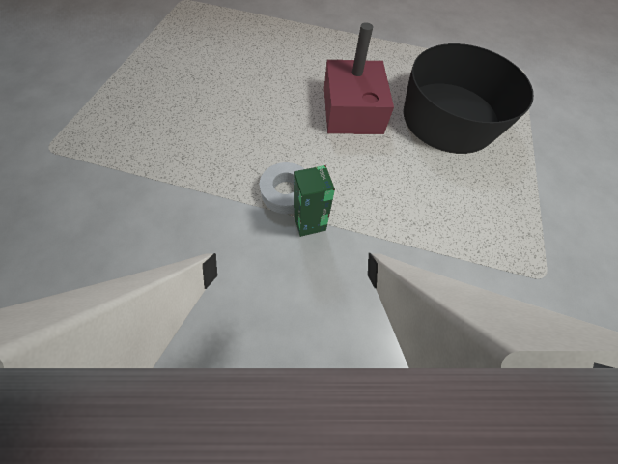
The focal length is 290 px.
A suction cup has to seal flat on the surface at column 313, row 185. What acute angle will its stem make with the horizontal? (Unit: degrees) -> 90
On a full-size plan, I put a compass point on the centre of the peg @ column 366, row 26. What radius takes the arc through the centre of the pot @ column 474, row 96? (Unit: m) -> 0.150
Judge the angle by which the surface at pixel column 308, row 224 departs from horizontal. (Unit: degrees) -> 90
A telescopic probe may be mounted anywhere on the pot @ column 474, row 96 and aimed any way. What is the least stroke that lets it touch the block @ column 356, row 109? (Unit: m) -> 0.028
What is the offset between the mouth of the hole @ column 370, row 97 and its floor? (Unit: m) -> 0.004
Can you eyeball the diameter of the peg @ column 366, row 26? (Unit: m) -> 0.015
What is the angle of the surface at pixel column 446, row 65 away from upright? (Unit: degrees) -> 8
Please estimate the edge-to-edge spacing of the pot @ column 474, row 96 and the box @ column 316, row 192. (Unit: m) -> 0.183
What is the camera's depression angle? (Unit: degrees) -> 63
